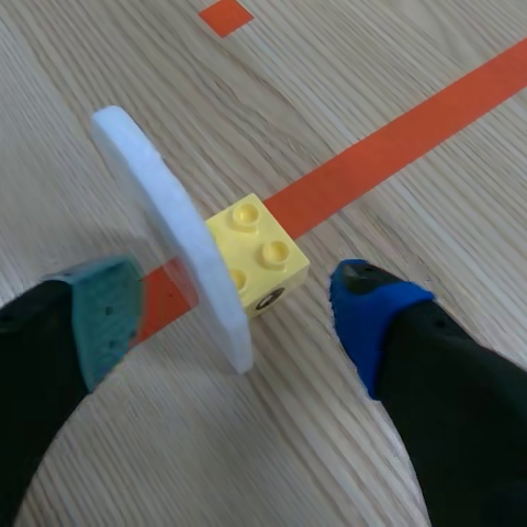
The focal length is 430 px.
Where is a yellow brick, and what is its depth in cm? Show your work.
Position in the image: (259, 258)
Edge pixels: (225, 208), (283, 295)
Span in pixels = sqrt((283 - 225)^2 + (295 - 208)^2) = 105 px
Actual span ≈ 3.4 cm
Distance from the camera = focal length * actual span / span in pixels = 430 * 3.4 / 105 = 13.9 cm
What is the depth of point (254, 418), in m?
0.137
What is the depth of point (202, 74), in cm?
18.8
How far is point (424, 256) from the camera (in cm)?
15.6
